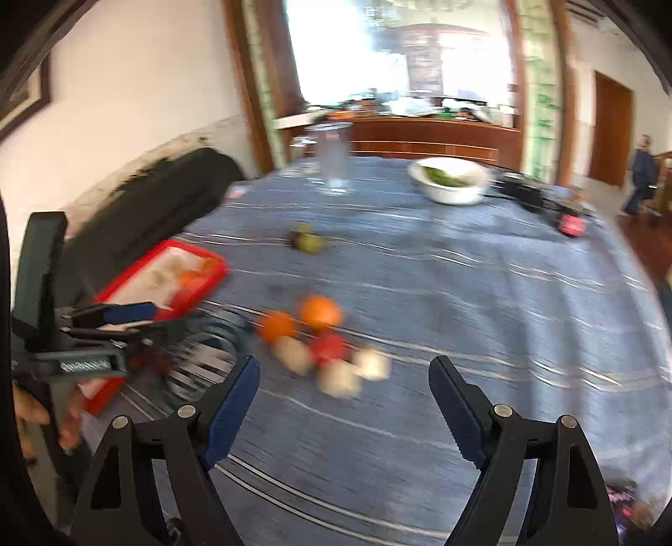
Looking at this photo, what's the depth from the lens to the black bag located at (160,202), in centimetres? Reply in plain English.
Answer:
In this image, the depth of the black bag located at (160,202) is roughly 93.7 centimetres.
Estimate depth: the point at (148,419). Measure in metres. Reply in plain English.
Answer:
The camera sees the point at (148,419) at a depth of 0.189 metres.
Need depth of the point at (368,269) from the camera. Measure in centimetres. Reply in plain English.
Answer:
The estimated depth of the point at (368,269) from the camera is 32.1 centimetres.
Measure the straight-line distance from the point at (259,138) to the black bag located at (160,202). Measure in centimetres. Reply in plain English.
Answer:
The distance separating the point at (259,138) and the black bag located at (160,202) is roughly 79.2 centimetres.
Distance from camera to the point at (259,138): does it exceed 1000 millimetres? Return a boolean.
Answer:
true
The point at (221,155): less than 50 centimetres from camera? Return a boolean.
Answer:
false
